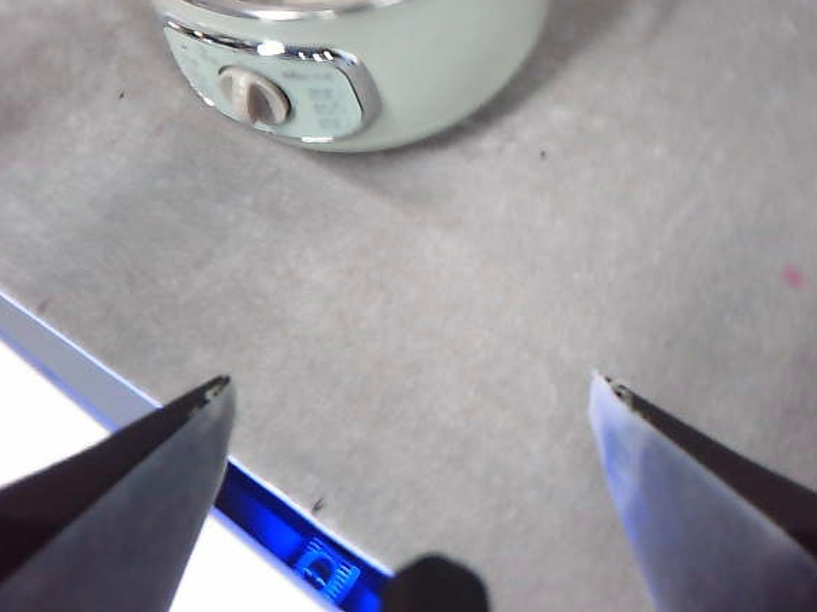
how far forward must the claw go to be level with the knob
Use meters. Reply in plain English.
0.243 metres in the pointing direction.
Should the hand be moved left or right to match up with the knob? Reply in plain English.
Should be left.
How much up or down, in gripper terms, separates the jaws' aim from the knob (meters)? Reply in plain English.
Go 0.032 metres up.
